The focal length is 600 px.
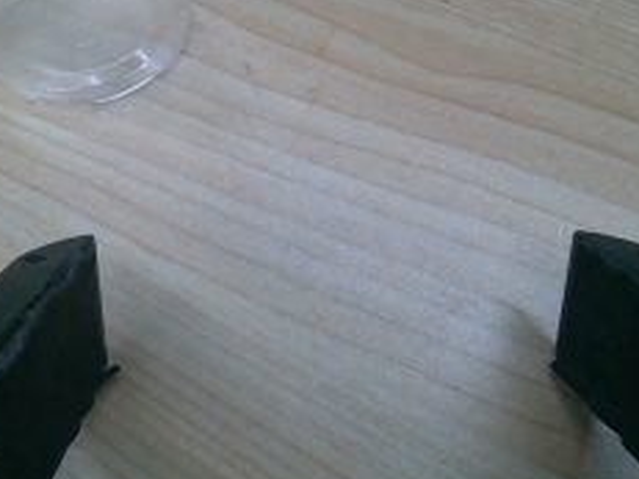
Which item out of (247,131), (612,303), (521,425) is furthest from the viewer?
(247,131)

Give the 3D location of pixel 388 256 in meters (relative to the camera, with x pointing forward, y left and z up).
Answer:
(0.113, -0.013, -0.003)

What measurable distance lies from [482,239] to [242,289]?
0.152ft

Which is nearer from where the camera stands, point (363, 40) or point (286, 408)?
point (286, 408)

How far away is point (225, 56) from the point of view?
135 mm

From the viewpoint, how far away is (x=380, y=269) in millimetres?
112

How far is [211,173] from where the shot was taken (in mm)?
120

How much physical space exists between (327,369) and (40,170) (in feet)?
0.23

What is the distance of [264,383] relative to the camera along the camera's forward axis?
0.331 feet

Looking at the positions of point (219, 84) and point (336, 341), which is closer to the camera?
point (336, 341)

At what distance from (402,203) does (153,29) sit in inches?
2.49

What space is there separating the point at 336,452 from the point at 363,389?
0.01 metres

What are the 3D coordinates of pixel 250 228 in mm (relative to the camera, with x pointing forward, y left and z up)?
(114, 13, 2)

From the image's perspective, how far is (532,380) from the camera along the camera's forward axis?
104mm

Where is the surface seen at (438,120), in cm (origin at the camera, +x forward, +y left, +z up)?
(12.9, -2.5, 2.5)

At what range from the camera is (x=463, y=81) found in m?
0.14

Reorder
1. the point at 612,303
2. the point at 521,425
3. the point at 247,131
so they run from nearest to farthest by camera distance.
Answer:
the point at 612,303
the point at 521,425
the point at 247,131

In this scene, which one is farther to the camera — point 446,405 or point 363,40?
point 363,40

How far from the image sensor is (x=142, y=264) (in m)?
0.11

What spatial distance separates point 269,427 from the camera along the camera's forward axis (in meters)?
0.10

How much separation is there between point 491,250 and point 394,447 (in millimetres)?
41

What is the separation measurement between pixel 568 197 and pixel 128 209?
0.09m

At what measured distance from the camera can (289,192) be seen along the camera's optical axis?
11.9 cm
